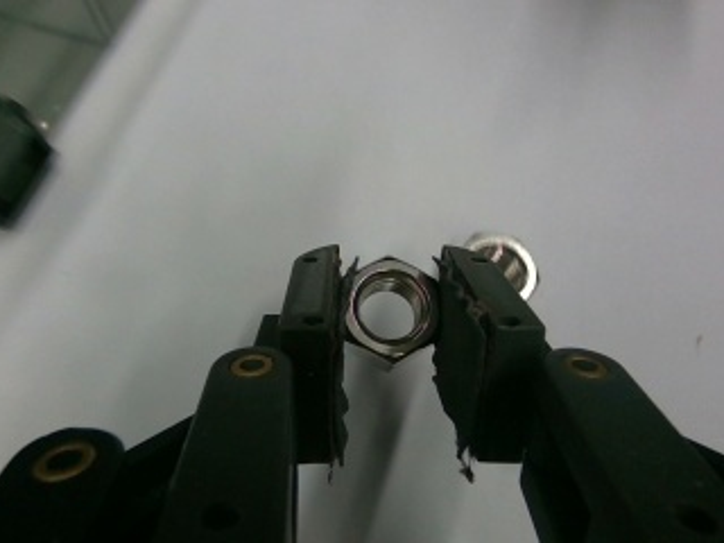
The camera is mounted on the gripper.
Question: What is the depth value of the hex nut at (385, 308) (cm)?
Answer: It's about 12.3cm away.

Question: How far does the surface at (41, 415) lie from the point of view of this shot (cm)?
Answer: I'd say 11.7cm.

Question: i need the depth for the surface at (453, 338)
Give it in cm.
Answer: Close to 9.2cm.

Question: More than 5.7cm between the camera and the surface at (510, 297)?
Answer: yes

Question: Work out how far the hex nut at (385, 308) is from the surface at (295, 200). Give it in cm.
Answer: Looks like 4.3cm.

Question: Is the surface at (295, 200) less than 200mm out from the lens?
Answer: yes

